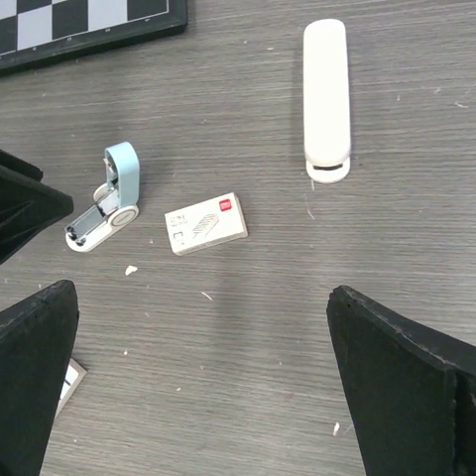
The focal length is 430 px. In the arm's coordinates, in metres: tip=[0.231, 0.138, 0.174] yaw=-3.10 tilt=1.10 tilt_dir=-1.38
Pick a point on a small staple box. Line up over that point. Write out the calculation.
Small staple box: pixel (204, 225)
Going straight down, the gripper lands at: (270, 314)
Offset right in the picture ≈ -0.041 m
Offset up in the picture ≈ 0.063 m
Picture right, in the arm's axes = (cos(yaw), sin(yaw)) = (cos(-3.10), sin(-3.10)) = (-0.999, -0.042)
Picture up, in the arm's axes = (-sin(yaw), cos(yaw)) = (0.042, -0.999)
Move = offset right × picture right + offset up × picture up = -0.041 × (-0.999, -0.042) + 0.063 × (0.042, -0.999) = (0.044, -0.061) m
New position = tip + move = (0.231, 0.138) + (0.044, -0.061) = (0.275, 0.077) m
Length of the move = √(0.044² + (-0.061)²) = 0.075 m
Lined up already (within 0.02 m)? 0.075 ≥ 0.02, so no
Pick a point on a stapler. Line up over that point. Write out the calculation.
Stapler: pixel (114, 210)
Going straight down, the gripper lands at: (270, 314)
Offset right in the picture ≈ -0.110 m
Offset up in the picture ≈ 0.078 m
Picture right, in the arm's axes = (cos(yaw), sin(yaw)) = (cos(-3.10), sin(-3.10)) = (-0.999, -0.042)
Picture up, in the arm's axes = (-sin(yaw), cos(yaw)) = (0.042, -0.999)
Move = offset right × picture right + offset up × picture up = -0.110 × (-0.999, -0.042) + 0.078 × (0.042, -0.999) = (0.113, -0.073) m
New position = tip + move = (0.231, 0.138) + (0.113, -0.073) = (0.344, 0.065) m
Length of the move = √(0.113² + (-0.073)²) = 0.135 m
Lined up already (within 0.02 m)? 0.135 ≥ 0.02, so no
